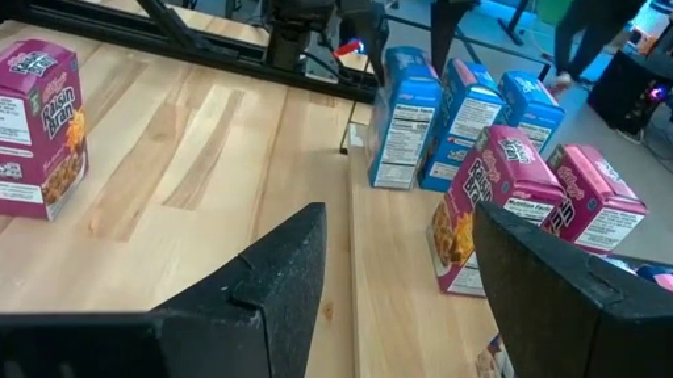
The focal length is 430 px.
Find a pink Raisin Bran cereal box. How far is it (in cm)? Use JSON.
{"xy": [20, 101], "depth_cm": 28.2}
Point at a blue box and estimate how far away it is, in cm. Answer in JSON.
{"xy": [472, 103], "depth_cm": 38.9}
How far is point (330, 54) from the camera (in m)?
0.69
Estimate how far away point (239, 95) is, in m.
0.58
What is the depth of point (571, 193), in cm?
32.7
